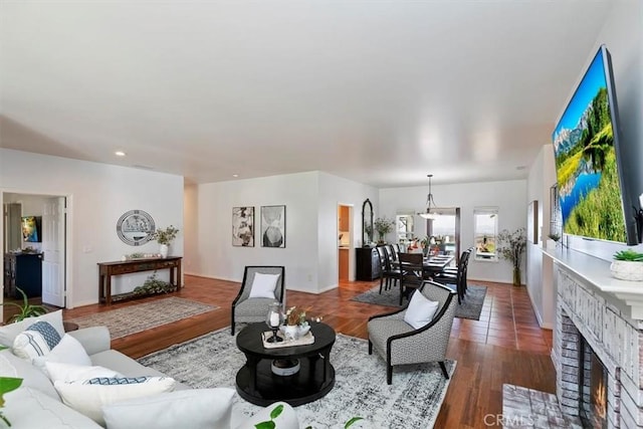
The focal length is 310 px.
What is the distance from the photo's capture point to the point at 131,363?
2.34m

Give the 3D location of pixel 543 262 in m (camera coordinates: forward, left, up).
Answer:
(4.27, -3.04, -0.66)

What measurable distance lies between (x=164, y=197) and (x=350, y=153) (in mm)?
4470

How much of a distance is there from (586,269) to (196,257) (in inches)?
345

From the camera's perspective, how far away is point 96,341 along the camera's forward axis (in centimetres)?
253

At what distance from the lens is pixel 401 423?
2.28 metres

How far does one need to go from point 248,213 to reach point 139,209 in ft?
7.66

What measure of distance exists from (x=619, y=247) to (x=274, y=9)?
2.15 m

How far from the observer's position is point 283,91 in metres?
2.71

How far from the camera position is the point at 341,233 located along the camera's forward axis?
27.8 feet

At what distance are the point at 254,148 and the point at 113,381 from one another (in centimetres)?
376

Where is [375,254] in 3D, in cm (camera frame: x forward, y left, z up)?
(816, -141, -105)

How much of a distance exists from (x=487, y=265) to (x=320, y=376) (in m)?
6.83

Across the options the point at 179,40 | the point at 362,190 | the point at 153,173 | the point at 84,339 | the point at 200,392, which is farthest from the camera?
the point at 362,190

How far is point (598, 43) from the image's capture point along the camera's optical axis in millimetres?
1897

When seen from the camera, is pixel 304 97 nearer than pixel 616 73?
No

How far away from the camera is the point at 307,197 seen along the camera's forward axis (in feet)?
22.2

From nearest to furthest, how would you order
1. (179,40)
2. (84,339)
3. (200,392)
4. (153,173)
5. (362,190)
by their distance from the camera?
(200,392) → (179,40) → (84,339) → (153,173) → (362,190)

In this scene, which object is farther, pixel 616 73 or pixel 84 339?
pixel 84 339

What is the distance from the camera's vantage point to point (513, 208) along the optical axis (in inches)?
307

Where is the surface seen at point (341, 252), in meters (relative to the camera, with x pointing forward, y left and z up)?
(8.29, -0.52, -1.02)

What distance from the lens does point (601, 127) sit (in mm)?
1449
